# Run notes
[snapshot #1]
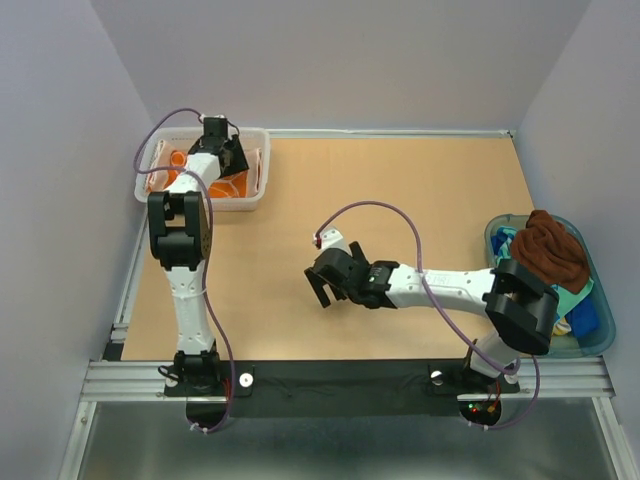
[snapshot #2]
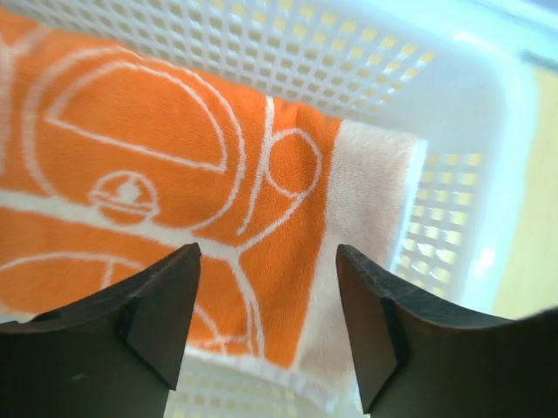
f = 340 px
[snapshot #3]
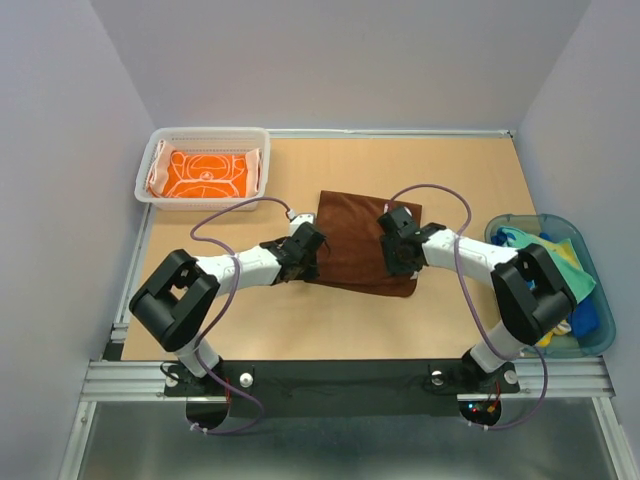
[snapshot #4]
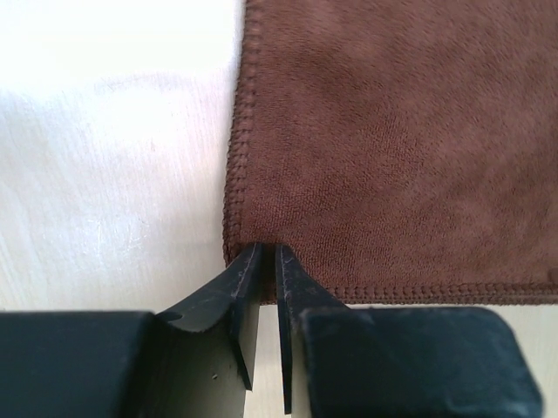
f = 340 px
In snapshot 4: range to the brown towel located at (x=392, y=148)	140 millimetres.
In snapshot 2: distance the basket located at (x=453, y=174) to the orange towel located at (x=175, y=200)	160 millimetres.
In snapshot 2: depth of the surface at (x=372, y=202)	197 millimetres.
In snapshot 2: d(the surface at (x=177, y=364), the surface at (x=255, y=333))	107 millimetres.
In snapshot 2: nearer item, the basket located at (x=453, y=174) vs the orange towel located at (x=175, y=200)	The basket.
